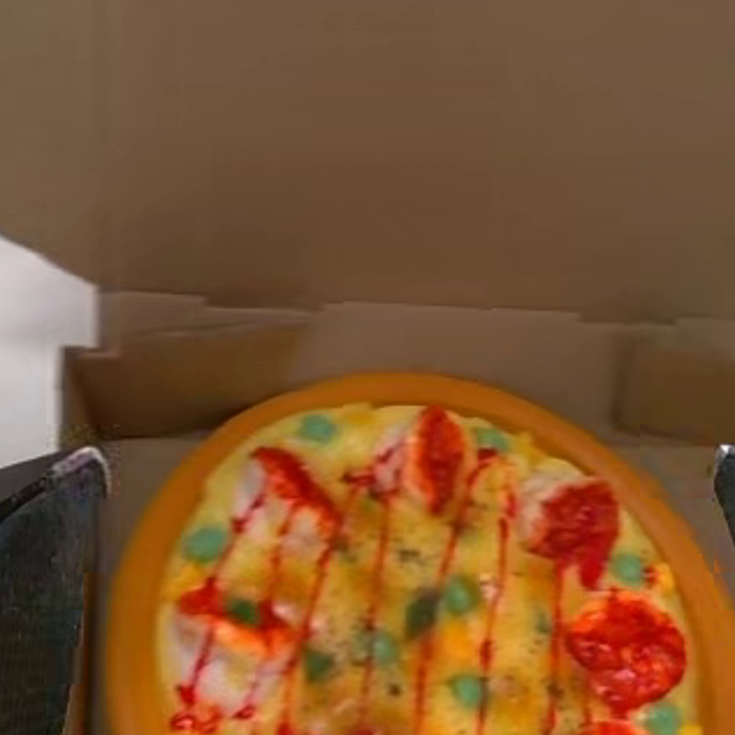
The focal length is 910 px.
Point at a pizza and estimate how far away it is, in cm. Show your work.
Position in the image: (427, 666)
Endpoints: (161, 673), (696, 673)
Span in the image = 696 - 161 = 535 px
Real span: about 14.0 cm
Depth = focal length * real span / span in the image = 910 * 14.0 / 535 = 23.8 cm
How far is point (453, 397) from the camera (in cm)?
27.9
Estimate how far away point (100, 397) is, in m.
0.254
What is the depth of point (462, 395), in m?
0.280
